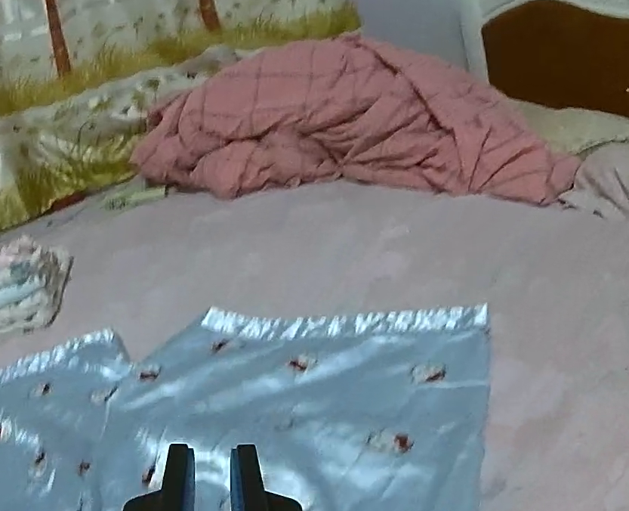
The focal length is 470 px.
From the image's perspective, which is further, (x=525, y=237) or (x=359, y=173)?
(x=359, y=173)

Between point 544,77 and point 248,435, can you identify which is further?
point 544,77

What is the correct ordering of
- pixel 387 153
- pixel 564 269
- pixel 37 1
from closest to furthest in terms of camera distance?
pixel 564 269 → pixel 387 153 → pixel 37 1

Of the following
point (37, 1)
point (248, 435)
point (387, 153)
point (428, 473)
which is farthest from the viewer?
point (37, 1)

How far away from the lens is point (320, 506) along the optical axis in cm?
25.4

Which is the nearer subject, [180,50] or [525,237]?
[525,237]

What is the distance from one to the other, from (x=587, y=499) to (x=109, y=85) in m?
1.355

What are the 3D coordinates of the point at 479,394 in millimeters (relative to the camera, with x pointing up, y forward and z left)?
(-100, 337, -132)

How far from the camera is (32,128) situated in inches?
45.63

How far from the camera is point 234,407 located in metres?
0.362

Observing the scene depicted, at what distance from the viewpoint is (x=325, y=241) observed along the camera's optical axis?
2.248ft

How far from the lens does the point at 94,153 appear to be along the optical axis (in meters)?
1.245

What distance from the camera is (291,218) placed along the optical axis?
2.648 ft

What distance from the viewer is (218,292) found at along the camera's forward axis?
579 mm

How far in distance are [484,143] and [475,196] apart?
106mm

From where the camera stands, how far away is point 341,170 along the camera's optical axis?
100.6cm

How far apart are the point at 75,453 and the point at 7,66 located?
124.0 centimetres

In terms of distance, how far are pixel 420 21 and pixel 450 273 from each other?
1181 mm

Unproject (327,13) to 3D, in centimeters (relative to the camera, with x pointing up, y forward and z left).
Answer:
(73.1, 128.7, -7.4)

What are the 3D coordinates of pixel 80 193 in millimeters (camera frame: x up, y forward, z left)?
(201, 1238, 666)

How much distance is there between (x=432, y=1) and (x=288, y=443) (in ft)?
4.979

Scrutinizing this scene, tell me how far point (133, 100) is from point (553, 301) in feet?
3.813

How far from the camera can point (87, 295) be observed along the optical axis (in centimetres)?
64.0
